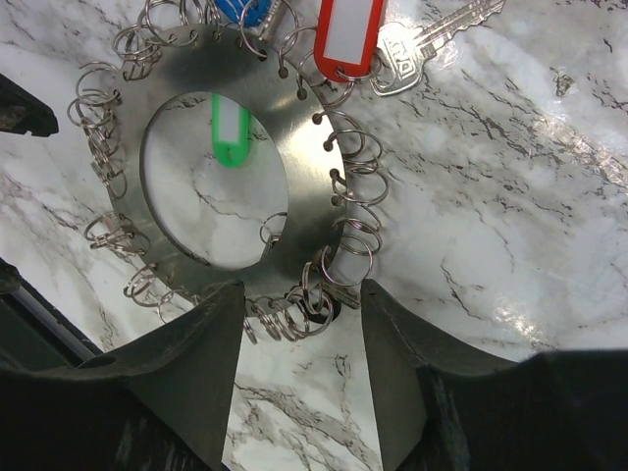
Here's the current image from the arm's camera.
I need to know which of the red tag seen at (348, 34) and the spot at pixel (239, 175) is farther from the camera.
The spot at pixel (239, 175), by depth.
